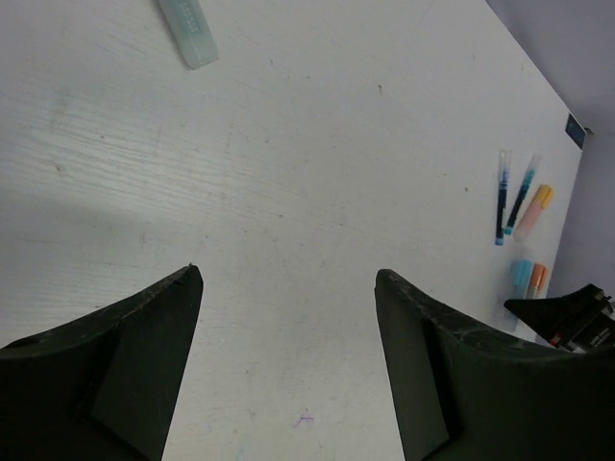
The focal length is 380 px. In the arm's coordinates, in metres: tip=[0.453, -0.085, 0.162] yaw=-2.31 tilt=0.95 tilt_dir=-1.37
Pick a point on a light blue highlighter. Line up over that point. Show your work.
Light blue highlighter: at (184, 16)
Spot straight below the gripper: (160, 231)
Error right in the image: about 0.017 m
Error up in the image: about 0.137 m
Image right, in the arm's axes = (cos(yaw), sin(yaw)) = (cos(-2.31), sin(-2.31)) = (-0.674, -0.739)
Image up, in the arm's axes = (-sin(yaw), cos(yaw)) = (0.739, -0.674)
Move = error right * image right + error up * image up = 0.017 * (-0.674, -0.739) + 0.137 * (0.739, -0.674) = (0.090, -0.105) m
Goal = tip + move = (0.453, -0.085) + (0.090, -0.105) = (0.543, -0.190) m
Distance to move = sqrt(0.090^2 + (-0.105)^2) = 0.138 m
Already lined up (within 0.02 m)? 0.138 >= 0.02, so no
